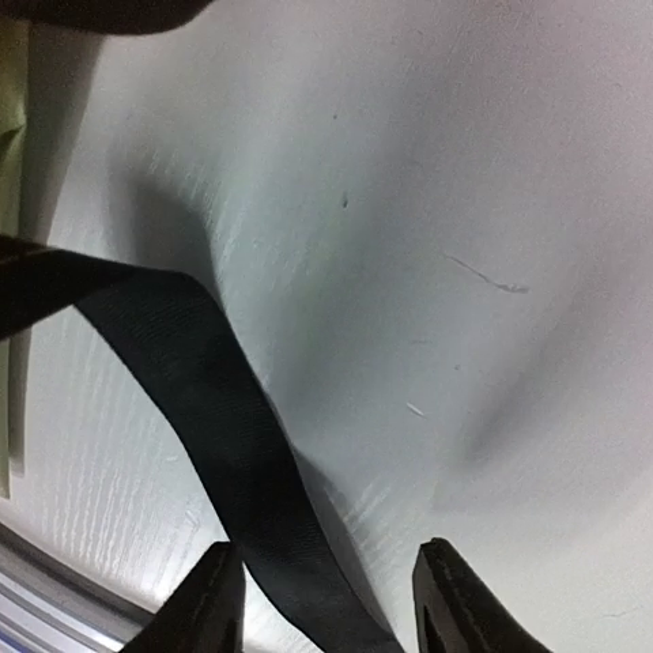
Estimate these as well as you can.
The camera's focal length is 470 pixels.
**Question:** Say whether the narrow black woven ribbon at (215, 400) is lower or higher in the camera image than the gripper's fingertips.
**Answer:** Higher

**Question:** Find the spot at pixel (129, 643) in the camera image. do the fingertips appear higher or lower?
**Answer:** Higher

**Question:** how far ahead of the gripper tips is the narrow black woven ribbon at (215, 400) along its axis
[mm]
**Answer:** 21 mm

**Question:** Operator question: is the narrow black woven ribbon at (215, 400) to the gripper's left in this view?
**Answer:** Yes

